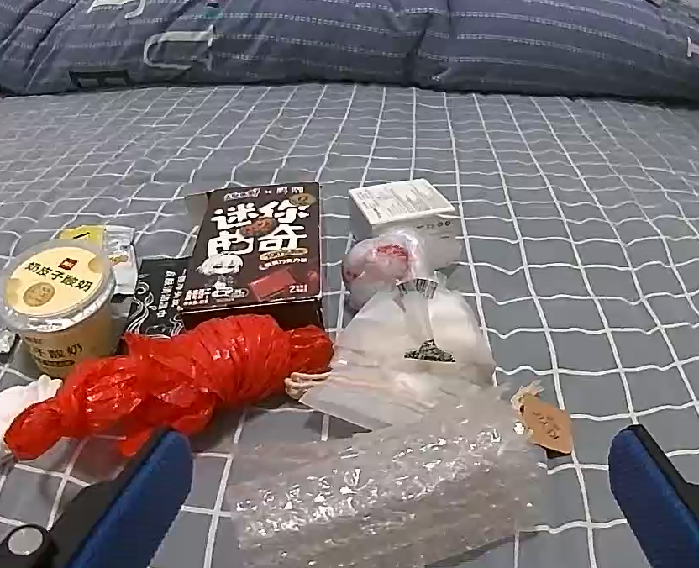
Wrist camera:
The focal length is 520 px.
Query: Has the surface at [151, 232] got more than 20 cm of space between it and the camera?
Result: Yes.
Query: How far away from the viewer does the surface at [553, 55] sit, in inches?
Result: Roughly 29.5 in.
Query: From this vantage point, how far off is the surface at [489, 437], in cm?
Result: Roughly 21.7 cm.
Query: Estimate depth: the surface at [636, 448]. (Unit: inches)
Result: Roughly 3.6 in.
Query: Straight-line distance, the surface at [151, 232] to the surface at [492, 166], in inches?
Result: Roughly 14.8 in.
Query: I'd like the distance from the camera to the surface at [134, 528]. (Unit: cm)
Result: Roughly 8.4 cm.
